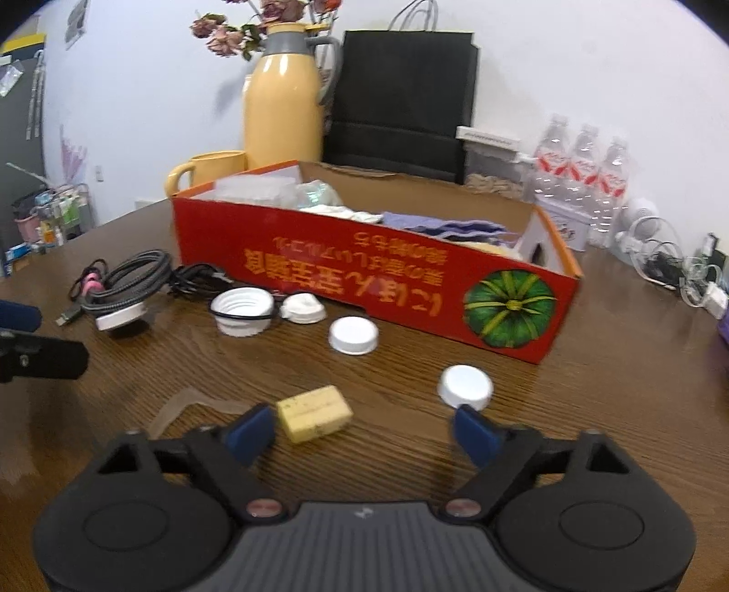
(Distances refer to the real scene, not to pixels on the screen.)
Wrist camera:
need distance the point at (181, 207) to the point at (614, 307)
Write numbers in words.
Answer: Four hundred sixty-one millimetres.
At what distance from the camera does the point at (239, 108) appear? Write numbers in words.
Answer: Seven hundred twenty-one millimetres.
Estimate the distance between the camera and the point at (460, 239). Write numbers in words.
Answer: Two hundred thirty-nine millimetres.
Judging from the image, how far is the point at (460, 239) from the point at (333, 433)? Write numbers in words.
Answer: One hundred sixty-five millimetres.
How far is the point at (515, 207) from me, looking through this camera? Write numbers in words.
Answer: Three hundred fifty-nine millimetres.
